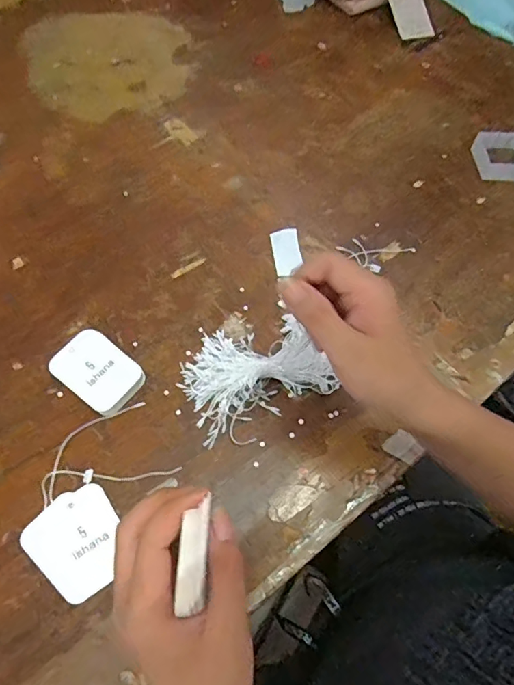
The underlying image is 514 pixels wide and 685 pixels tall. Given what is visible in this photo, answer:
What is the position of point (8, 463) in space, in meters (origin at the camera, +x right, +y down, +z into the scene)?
(-0.198, 0.096, 0.384)

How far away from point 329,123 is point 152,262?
0.285 metres

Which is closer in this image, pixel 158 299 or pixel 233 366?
pixel 233 366

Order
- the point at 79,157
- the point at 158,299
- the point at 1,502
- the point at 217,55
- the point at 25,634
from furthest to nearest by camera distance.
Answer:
the point at 217,55 > the point at 79,157 > the point at 158,299 > the point at 1,502 > the point at 25,634

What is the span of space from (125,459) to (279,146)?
38.9cm

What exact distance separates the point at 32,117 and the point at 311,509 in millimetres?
518

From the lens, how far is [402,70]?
62.1 centimetres

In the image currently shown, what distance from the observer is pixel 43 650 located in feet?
1.082

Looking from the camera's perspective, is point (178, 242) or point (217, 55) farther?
point (217, 55)

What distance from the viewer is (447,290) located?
47.8 centimetres

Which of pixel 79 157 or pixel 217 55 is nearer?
pixel 79 157

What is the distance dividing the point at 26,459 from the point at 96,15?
22.66 inches

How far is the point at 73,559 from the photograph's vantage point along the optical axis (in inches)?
13.82

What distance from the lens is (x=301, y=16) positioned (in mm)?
660

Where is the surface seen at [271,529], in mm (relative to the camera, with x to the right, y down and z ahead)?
(11, 144, 372)

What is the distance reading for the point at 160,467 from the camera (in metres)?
0.387

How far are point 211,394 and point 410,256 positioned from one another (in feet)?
0.823

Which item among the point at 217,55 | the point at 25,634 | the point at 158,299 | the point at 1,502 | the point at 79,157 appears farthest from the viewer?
the point at 217,55

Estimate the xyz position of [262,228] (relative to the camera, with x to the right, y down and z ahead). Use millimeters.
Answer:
(6, -119, 499)

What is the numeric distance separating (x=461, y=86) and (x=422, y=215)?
0.225 metres

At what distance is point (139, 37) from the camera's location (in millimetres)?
612

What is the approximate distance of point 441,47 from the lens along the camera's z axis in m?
0.650

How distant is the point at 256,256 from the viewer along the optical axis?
0.483 m
